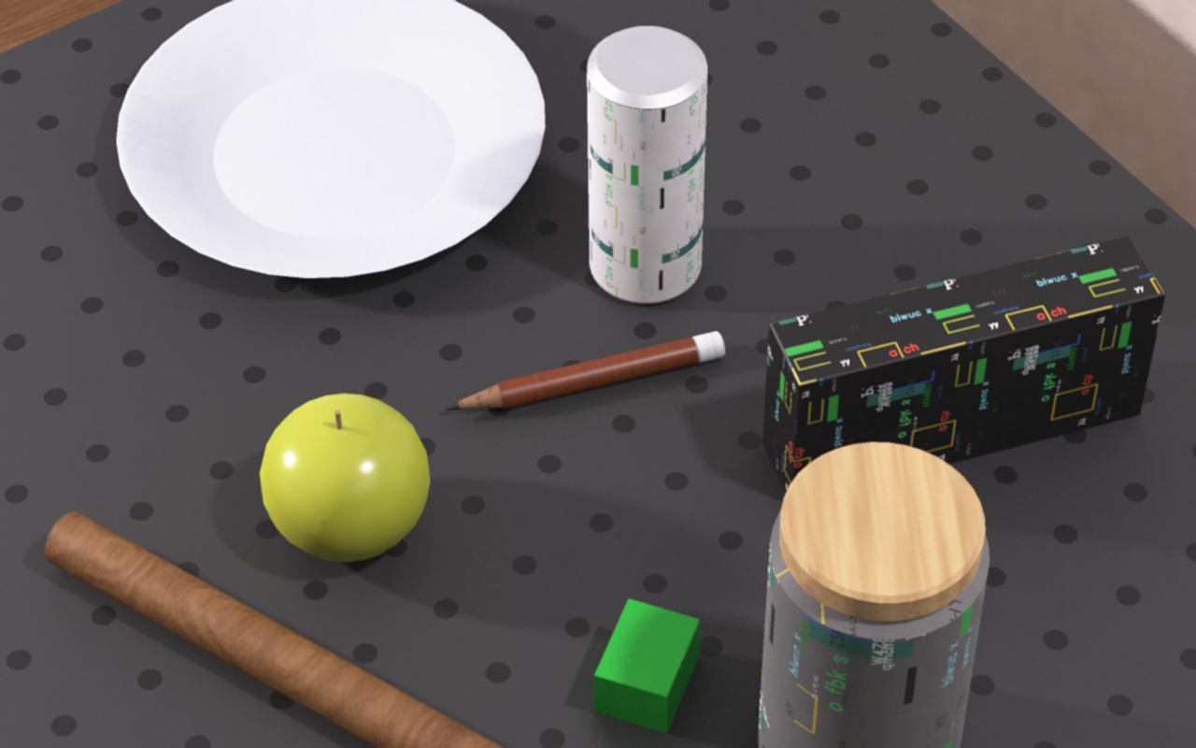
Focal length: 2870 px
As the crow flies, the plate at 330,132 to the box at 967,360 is 0.37 meters.
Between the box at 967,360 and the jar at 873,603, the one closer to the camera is the jar.
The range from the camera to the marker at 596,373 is 1.31 meters.
